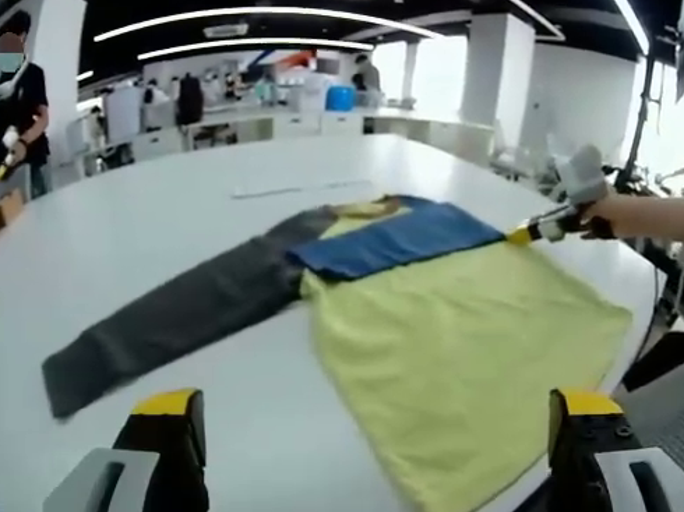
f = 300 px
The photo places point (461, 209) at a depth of 18.6 inches.
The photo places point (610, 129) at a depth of 105.6 inches.
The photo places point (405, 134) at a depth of 124.4 inches.
